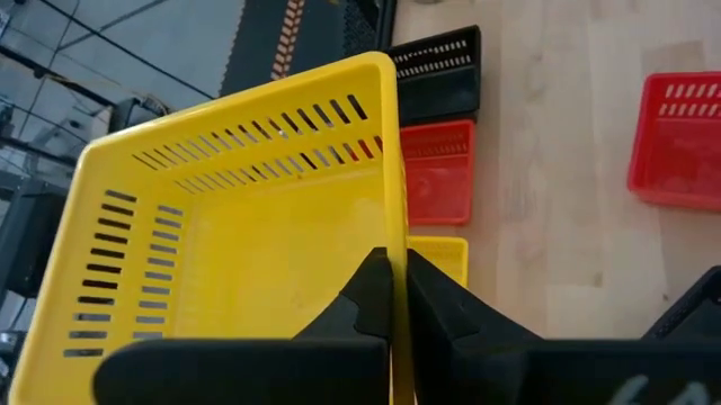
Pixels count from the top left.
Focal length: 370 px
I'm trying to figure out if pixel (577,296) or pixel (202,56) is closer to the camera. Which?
Pixel (577,296).

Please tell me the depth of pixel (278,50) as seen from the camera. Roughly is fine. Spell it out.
Two hundred two centimetres.

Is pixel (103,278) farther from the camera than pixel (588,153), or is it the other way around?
Pixel (588,153).

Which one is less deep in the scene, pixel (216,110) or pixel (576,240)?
Pixel (216,110).

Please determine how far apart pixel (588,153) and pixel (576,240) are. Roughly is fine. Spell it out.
Nine centimetres.

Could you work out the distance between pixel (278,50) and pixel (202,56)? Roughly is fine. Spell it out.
Seventy-two centimetres.

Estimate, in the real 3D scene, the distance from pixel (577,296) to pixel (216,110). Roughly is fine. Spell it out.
Thirty-four centimetres.

